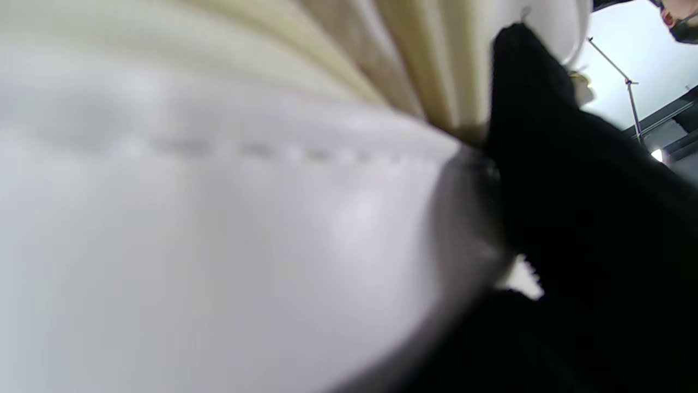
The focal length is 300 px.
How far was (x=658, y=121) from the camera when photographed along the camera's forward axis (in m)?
2.674
